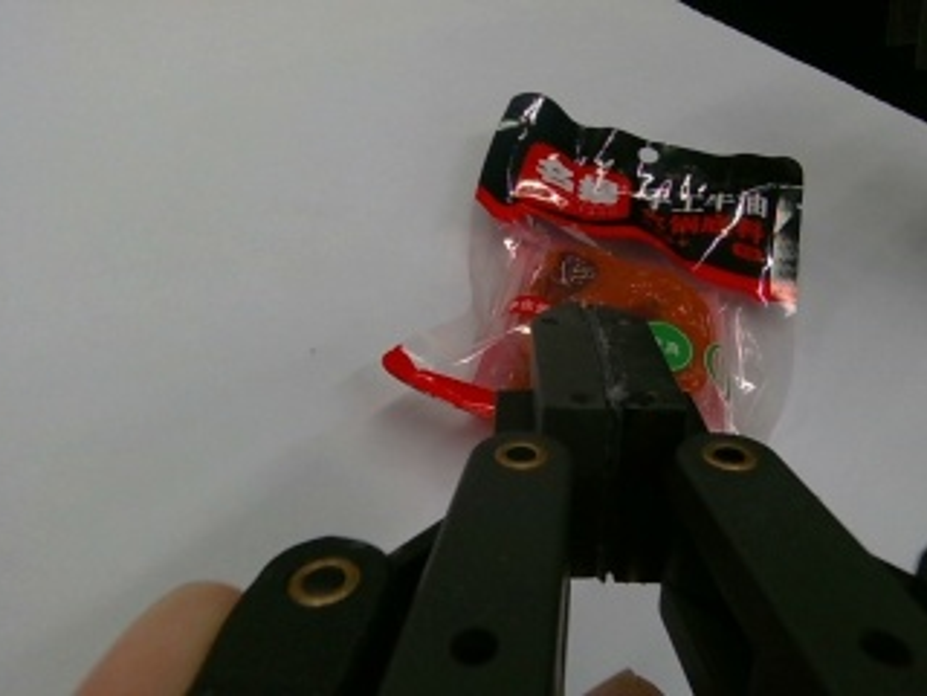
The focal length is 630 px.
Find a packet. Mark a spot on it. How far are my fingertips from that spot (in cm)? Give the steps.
Where the fingertips would meet: at (575, 390), depth ≈ 11.4 cm
Packet: at (647, 227), depth ≈ 22.3 cm
Ahead = object depth − fingertip depth = 22.3 − 11.4 = 10.9 cm
Right of the fingertips ≈ 3.5 cm
Down from the fingertips ≈ -5.0 cm
Total distance = √(ahead² + right² + down²) = √(10.9² + 3.5² + (-5.0)²) = 12.5 cm
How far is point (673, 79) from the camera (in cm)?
32.8
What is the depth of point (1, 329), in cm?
17.0
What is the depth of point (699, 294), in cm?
19.6
